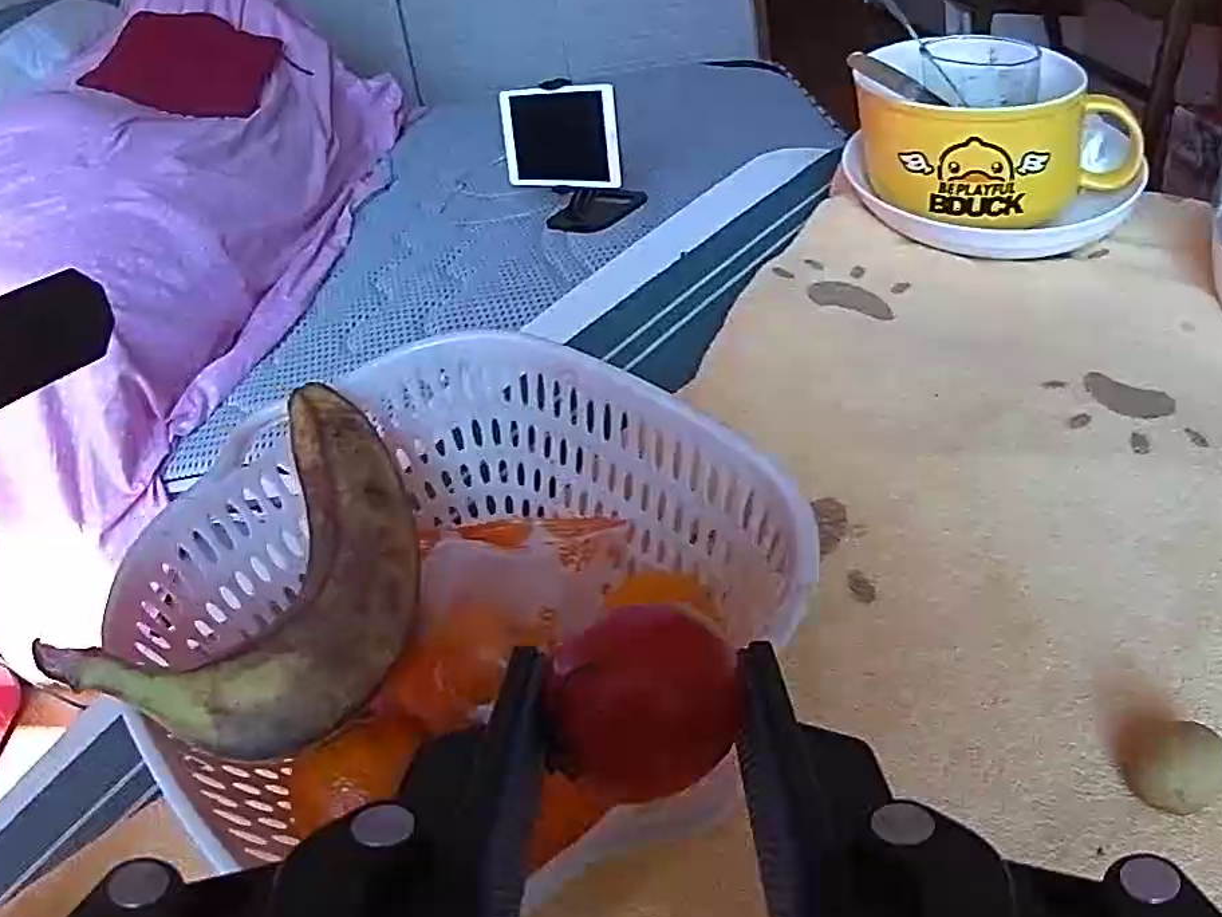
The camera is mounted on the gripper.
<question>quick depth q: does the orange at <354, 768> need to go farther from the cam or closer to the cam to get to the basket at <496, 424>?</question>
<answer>farther</answer>
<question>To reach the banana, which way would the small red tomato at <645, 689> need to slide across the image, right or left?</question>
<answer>left</answer>
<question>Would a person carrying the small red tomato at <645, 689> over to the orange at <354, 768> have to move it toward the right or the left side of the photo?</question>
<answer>left</answer>
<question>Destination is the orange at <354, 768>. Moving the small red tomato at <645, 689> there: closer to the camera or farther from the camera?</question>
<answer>farther</answer>
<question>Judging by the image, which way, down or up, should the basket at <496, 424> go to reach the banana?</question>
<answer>down</answer>
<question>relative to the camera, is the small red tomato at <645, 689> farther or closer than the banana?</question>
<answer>closer</answer>
